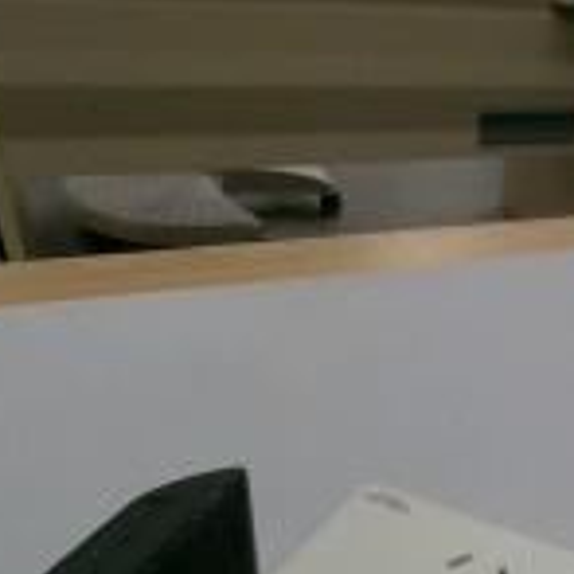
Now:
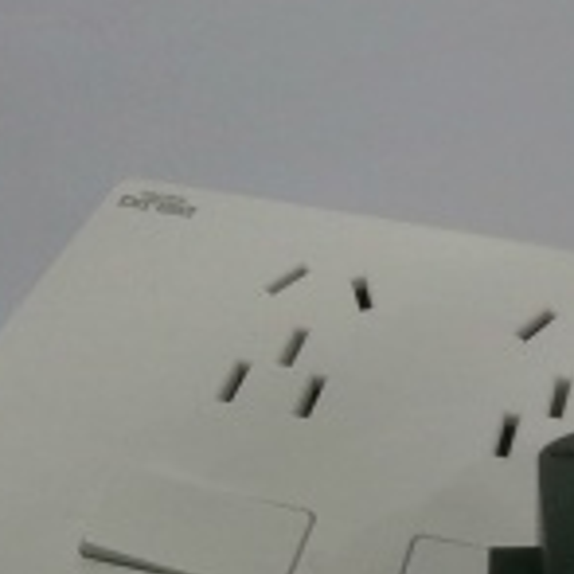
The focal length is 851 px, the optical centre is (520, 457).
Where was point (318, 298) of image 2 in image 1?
out of view
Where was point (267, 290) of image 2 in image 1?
[447, 565]
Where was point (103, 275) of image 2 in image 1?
[352, 538]
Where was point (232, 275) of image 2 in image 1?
[427, 552]
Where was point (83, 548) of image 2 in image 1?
out of view
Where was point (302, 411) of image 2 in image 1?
out of view
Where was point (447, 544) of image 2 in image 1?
out of view
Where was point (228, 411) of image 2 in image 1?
out of view
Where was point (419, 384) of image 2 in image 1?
out of view
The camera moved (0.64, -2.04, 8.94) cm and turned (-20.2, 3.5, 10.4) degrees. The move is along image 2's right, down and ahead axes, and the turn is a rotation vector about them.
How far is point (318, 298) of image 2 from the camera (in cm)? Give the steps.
Same point in image 1: out of view, so can't triangulate
Depth by eye ≈ 14.4 cm
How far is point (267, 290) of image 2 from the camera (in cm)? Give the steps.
Same point in image 1: (447, 565)
Lens distortion: small
With the camera's turn undone = (447, 565) rotated by (20.2, -3.5, -10.4) degrees = (386, 279)
Parallax in x = 386 − 267 = 119 px
Pixels from centre = 386 − 520 = -134 px
Depth = (focal length × move right − pixels from centre × move ahead) ÷ parallax = (851 × 0.64 − (-134) × 8.94) ÷ 119 = (544.64 − (-1197.96)) ÷ 119 = 1742.6 ÷ 119 = 14.6 cm
